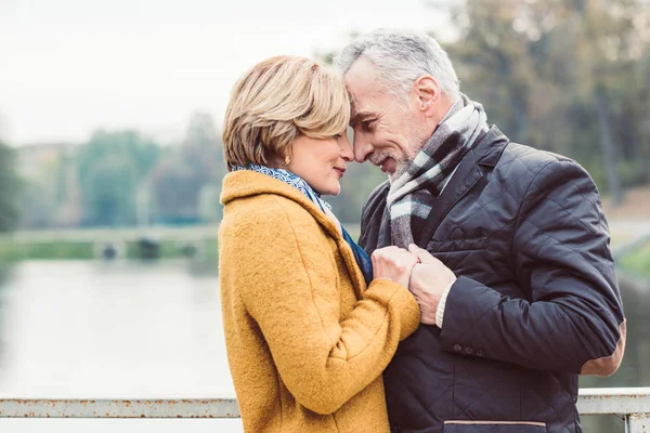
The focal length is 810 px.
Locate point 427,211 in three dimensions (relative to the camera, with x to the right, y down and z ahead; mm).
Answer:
(257, -12, 2029)

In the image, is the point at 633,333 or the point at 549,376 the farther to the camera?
the point at 633,333

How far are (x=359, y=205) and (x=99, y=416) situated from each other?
3592 cm

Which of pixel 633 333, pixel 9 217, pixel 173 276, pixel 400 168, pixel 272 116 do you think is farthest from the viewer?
pixel 9 217

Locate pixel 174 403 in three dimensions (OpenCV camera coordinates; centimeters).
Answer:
(-38, 48, 206)

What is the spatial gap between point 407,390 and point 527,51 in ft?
121

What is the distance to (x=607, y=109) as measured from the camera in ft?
119

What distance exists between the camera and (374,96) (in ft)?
6.89

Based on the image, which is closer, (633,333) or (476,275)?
(476,275)

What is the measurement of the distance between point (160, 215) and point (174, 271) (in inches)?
1614

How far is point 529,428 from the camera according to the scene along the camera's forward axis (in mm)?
1834

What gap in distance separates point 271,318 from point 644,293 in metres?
19.6

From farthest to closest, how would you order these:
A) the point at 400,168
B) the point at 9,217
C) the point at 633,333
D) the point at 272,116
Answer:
the point at 9,217, the point at 633,333, the point at 400,168, the point at 272,116

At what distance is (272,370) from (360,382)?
7.9 inches

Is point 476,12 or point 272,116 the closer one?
point 272,116

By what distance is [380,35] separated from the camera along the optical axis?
2117mm

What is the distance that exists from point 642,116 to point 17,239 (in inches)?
1519

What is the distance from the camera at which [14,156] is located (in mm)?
47844

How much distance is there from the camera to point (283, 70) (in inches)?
71.7

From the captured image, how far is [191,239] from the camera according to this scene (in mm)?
52406

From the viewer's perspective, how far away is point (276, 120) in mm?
1782

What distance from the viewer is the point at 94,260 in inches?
2018

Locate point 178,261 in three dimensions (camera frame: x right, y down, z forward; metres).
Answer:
(-8.35, 2.56, 46.00)
